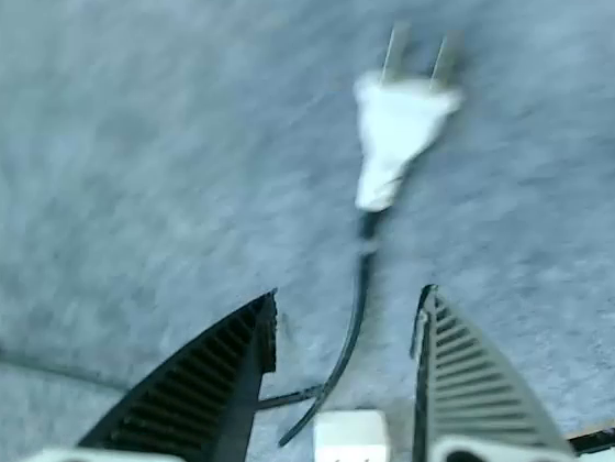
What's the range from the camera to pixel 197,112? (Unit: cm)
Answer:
About 13.9 centimeters.
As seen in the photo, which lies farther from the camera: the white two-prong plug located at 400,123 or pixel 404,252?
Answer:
Pixel 404,252 is the more distant one.
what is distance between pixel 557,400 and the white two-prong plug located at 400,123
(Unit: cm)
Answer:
Somewhere around 15.6 centimeters.
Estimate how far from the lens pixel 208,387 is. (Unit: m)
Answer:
That's 0.096 meters.
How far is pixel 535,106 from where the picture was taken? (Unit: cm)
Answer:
Pixel 535,106 sits about 14.4 centimeters away.
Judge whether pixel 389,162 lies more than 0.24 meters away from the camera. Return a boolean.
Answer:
false
